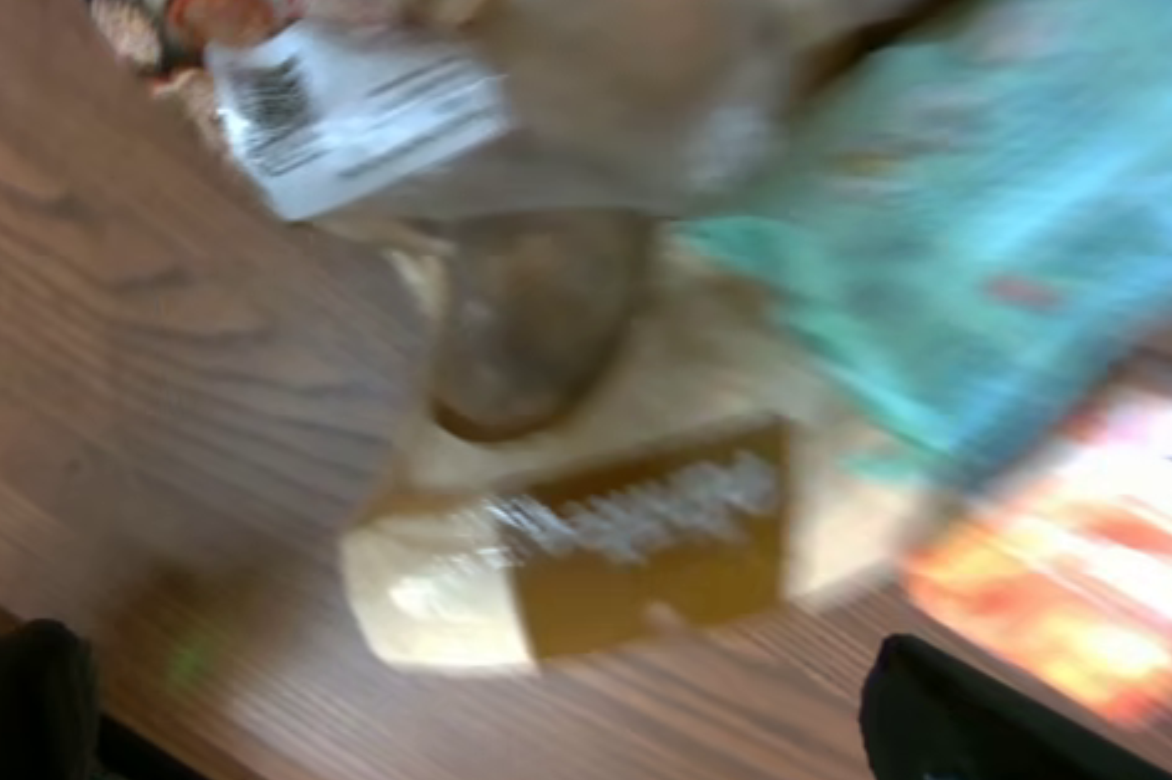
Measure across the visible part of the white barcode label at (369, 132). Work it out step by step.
Actual size: about 3.1 cm
Opposite edges: (339, 33), (386, 188)
Size in pixels = sqrt((386 - 339)^2 + (188 - 33)^2) = 162 px
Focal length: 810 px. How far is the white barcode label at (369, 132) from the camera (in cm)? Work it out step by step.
Distance = focal length * actual size / size in pixels = 810 * 3.1 / 162 = 15.5 cm
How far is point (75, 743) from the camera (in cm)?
9.4
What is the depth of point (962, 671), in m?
0.08
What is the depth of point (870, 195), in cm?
15.5
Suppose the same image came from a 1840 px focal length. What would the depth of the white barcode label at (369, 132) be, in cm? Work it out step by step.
Distance = focal length * actual size / size in pixels = 1840 * 3.1 / 162 = 35.2 cm
